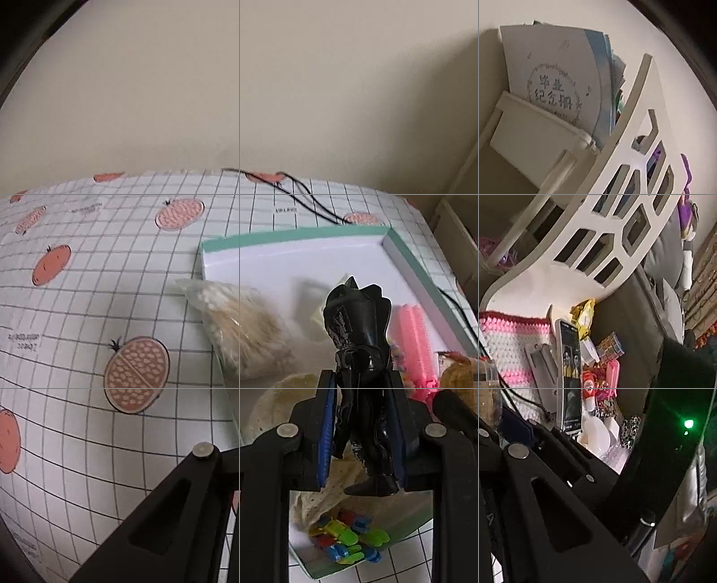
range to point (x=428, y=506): 164 millimeters
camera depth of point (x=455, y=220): 486 millimeters
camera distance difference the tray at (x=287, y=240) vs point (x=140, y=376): 115 millimeters
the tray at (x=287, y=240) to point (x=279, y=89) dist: 265 millimeters
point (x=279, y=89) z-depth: 308 millimeters
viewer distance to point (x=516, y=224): 346 millimeters
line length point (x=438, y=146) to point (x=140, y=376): 558 millimeters
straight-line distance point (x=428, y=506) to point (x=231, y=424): 160 millimeters
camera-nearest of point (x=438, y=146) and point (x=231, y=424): point (x=231, y=424)
